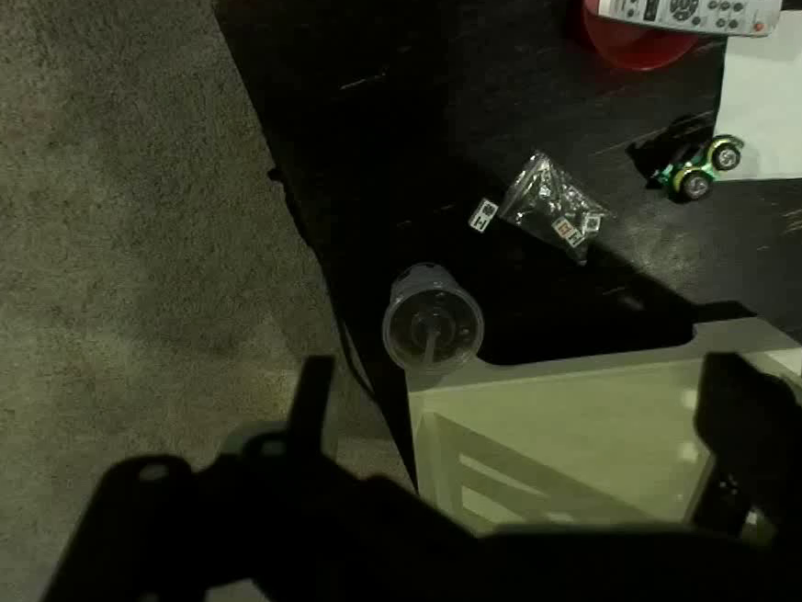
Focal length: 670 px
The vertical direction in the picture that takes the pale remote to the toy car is down.
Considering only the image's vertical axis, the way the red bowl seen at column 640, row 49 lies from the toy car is up.
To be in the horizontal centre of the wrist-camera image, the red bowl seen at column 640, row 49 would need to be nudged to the left.
